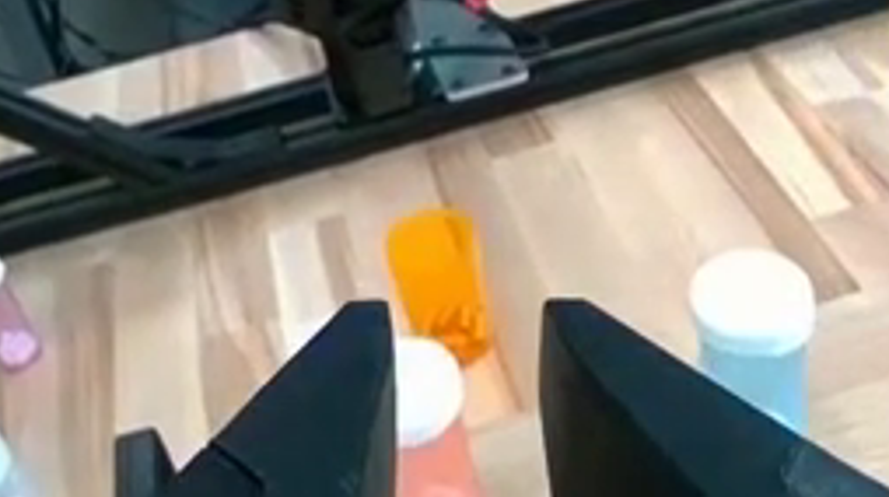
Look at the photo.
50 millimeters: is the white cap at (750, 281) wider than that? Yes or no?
No.
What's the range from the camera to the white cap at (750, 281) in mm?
Somewhere near 254 millimeters.
